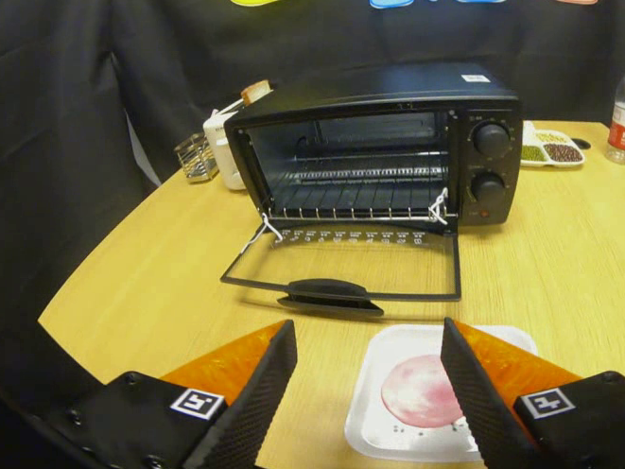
Q1. Camera-to-wooden table at (614, 271) range in meters? Tell me briefly.
A1. I'd estimate 0.226 m.

Q2. Calculate the distance from the spot at pixel (357, 259) to the wooden table at (614, 271). (Unit: meters) Tell me briefly.
A2. ~0.319 m

Q3. So how far away from us is the bean dish at (552, 149) in this picture in meters? Tell me briefly.
A3. The depth is 0.422 m.

Q4. What is the distance between the camera and the spot at pixel (360, 134) in meters? Tell me briefly.
A4. I'd estimate 0.548 m.

